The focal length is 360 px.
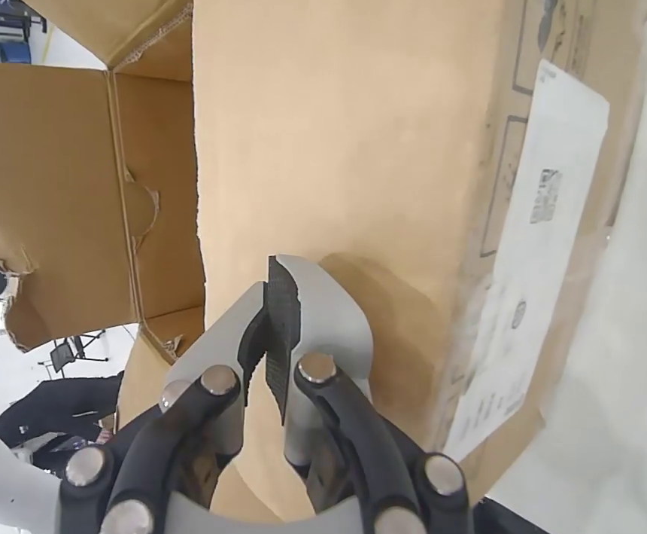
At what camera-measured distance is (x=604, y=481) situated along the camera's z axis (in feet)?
0.709

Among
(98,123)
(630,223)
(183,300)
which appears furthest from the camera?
(183,300)

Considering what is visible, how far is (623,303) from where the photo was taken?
7.85 inches

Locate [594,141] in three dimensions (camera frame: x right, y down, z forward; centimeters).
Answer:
(9.6, -4.4, 13.9)

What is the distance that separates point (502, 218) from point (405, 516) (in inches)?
3.08

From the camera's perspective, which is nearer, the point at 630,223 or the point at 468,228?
the point at 468,228

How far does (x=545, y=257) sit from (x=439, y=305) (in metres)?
0.060

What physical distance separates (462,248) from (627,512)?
9.14 inches

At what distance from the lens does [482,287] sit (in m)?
0.107

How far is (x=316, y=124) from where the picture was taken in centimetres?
12.0

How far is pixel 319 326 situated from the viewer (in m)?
0.092

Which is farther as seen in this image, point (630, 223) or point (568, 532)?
point (568, 532)

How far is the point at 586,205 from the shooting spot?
153mm

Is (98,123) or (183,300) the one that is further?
(183,300)

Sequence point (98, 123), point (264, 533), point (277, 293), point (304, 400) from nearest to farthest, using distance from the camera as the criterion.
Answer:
point (264, 533), point (304, 400), point (277, 293), point (98, 123)

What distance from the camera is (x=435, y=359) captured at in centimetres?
10.6

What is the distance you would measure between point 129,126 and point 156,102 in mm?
36

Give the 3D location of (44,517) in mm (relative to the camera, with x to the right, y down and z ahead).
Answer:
(-365, 331, 401)

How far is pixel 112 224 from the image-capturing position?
0.359m

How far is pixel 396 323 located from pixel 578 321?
0.158 meters

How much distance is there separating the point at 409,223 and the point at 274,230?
55 millimetres

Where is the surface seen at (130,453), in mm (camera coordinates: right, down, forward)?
(-35, 34, 60)

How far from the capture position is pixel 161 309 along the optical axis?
0.407 metres
